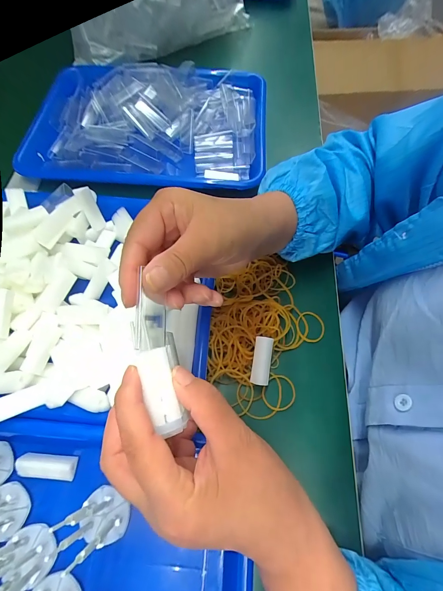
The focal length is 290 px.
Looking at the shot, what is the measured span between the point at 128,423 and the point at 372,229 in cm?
32.1

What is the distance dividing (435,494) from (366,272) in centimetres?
18.4

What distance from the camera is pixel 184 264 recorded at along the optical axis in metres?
0.189

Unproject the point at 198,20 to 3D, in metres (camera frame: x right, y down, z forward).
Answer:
(-0.041, -0.490, 0.524)

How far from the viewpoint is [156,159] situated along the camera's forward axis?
1.333 ft

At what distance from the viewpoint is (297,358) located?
0.304m

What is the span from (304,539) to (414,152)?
0.972ft

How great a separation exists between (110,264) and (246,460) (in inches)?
9.41

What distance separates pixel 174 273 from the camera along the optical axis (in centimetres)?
18.5

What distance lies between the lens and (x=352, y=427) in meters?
0.283

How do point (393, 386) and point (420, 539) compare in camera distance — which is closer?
point (420, 539)

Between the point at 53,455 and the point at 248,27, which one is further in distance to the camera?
the point at 248,27

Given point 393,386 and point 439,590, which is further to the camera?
point 393,386

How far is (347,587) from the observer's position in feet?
0.552

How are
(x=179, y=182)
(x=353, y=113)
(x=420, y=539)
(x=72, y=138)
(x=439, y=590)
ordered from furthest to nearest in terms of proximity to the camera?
(x=353, y=113) → (x=72, y=138) → (x=179, y=182) → (x=420, y=539) → (x=439, y=590)

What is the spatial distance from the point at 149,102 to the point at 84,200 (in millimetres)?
197

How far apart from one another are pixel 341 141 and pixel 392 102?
0.773 m

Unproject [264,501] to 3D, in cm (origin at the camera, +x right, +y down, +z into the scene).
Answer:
(2.3, 11.2, 16.0)

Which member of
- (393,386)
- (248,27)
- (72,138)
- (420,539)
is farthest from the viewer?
(248,27)

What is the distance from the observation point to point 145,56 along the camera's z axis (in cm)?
52.0

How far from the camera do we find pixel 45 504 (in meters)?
0.247

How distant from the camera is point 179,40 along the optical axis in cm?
56.0

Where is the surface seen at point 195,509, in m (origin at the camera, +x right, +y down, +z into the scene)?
(-0.013, 0.109, 0.150)
